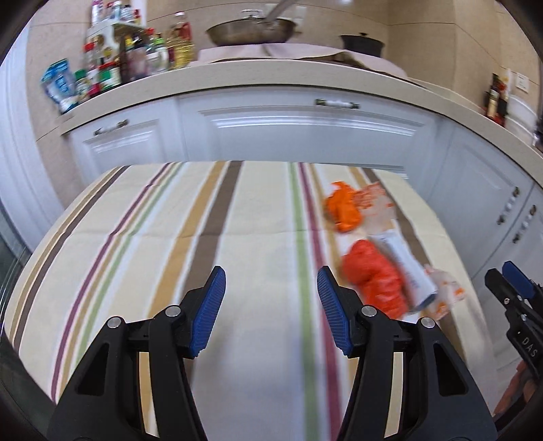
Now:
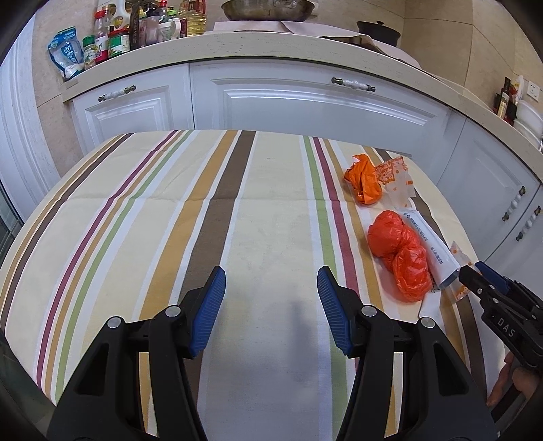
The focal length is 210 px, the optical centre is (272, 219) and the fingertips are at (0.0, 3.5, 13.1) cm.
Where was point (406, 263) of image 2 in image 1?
[376, 292]
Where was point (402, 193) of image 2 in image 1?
[382, 216]
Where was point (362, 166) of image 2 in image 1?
[339, 195]
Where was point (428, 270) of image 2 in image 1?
[403, 295]
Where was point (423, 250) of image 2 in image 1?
[395, 277]
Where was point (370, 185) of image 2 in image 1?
[347, 213]
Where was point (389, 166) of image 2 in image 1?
[367, 192]
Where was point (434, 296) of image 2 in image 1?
[412, 317]
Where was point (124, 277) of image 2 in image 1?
[127, 308]
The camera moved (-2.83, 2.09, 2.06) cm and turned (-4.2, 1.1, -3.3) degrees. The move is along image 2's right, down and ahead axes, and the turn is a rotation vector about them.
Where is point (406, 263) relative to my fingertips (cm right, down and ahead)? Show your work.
Match in image 1: (376, 292)
Lens distortion: too large to triangulate
Depth ≈ 15.1 cm
Right of the camera ≈ 11.5 cm
Down from the camera ≈ 3.8 cm
Offset = (right, down, depth) - fingertips = (11.5, 3.8, 15.1) - (0.0, 3.5, 13.1) = (11.5, 0.3, 2.0) cm
Is that point where the fingertips would close? no
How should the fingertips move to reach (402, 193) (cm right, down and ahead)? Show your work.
Match in image 1: (382, 216)
Lens distortion: too large to triangulate
Depth ≈ 23.1 cm
Right of the camera ≈ 16.6 cm
Down from the camera ≈ -3.4 cm
Offset = (right, down, depth) - fingertips = (16.6, -3.4, 23.1) - (0.0, 3.5, 13.1) = (16.6, -6.9, 10.0) cm
Is that point where the fingertips would close? no
